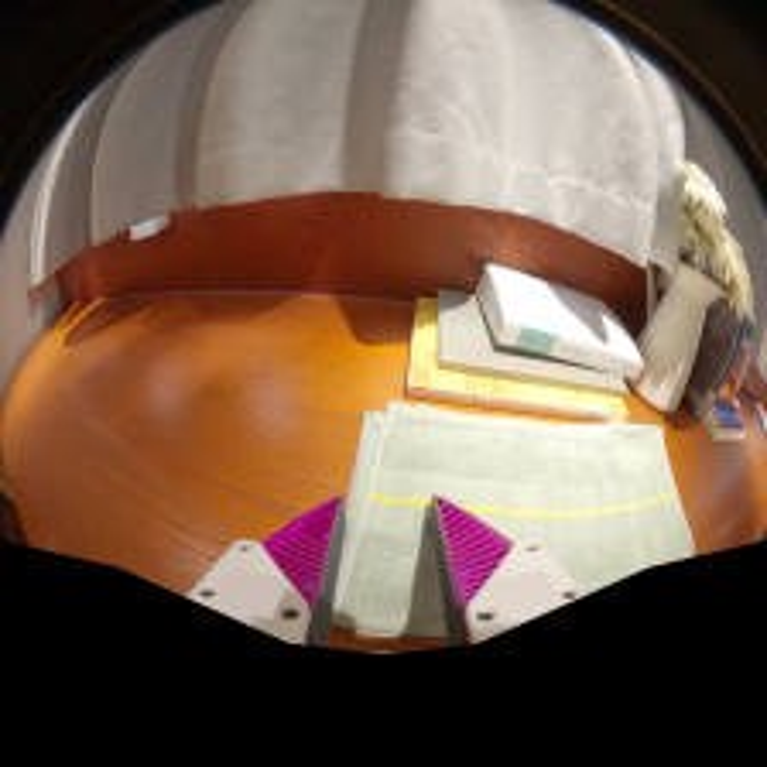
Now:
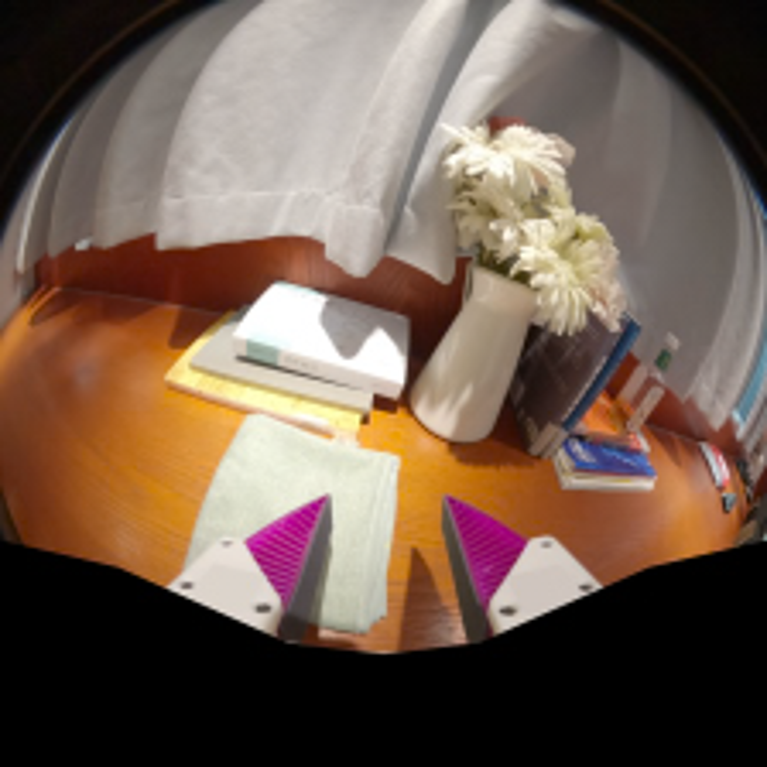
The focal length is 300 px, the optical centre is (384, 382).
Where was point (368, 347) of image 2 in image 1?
[610, 332]
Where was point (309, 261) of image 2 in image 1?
[521, 243]
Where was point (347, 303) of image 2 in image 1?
[558, 286]
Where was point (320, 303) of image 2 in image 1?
[544, 286]
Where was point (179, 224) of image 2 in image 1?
[436, 168]
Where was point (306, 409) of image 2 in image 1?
[587, 399]
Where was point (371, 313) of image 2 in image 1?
[582, 298]
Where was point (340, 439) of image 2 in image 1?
[623, 424]
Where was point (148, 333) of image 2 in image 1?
[310, 330]
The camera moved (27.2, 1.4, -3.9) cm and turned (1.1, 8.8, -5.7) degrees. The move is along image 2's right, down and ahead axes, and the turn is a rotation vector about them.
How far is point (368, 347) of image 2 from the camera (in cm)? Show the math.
In image 1: (610, 332)
Lens distortion: too large to triangulate
Depth by eye ≈ 38.8 cm
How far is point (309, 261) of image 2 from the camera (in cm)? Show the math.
In image 1: (521, 243)
Lens distortion: too large to triangulate
Depth by eye ≈ 43.2 cm
